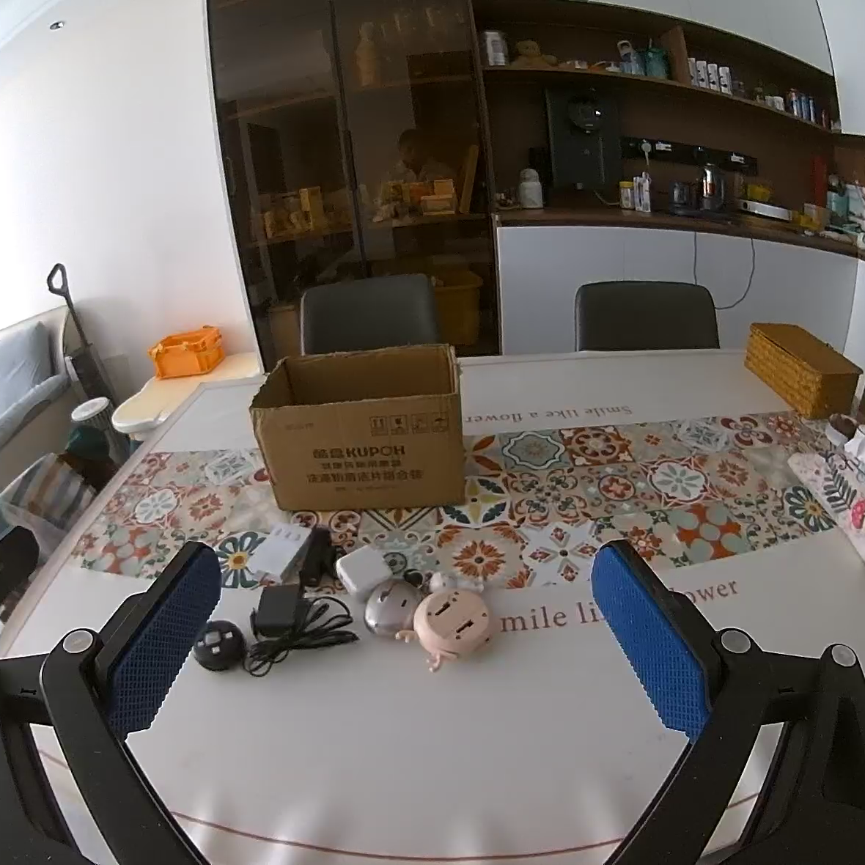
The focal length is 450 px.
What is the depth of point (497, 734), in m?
0.28
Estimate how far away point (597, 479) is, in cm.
54.2
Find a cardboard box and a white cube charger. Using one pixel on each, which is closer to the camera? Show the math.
Cardboard box: at (352, 429), depth ≈ 48.0 cm
White cube charger: at (361, 569), depth ≈ 41.9 cm
Depths: 41.9 < 48.0
Answer: white cube charger
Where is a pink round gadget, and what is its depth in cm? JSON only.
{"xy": [454, 621], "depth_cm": 35.1}
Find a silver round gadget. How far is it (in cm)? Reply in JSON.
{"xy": [393, 602], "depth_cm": 38.4}
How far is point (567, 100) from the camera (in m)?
1.25
